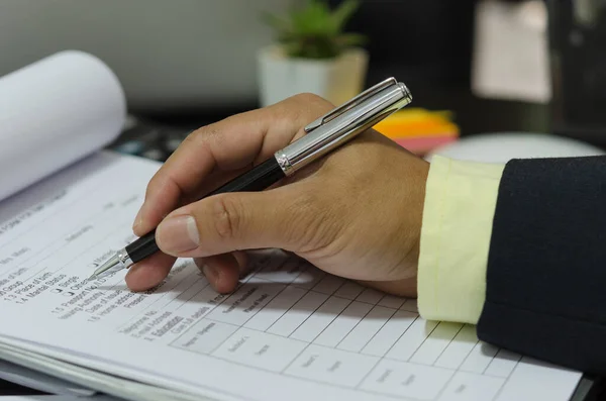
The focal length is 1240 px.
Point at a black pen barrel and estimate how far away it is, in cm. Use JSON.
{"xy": [234, 185], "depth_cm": 46.9}
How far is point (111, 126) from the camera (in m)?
0.590
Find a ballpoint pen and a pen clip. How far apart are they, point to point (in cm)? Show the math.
Ballpoint pen: at (292, 154), depth ≈ 46.9 cm
Pen clip: at (350, 104), depth ≈ 47.5 cm
Gap across the image ≈ 2.9 cm
Depth gap = 47.5 - 46.9 = 0.6 cm
Distance = sqrt(gap across the image^2 + depth gap^2) = sqrt(2.9^2 + 0.6^2) = 3.0 cm
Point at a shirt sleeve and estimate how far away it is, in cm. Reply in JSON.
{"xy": [456, 238], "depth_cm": 44.7}
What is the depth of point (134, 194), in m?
0.547
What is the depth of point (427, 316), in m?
0.454
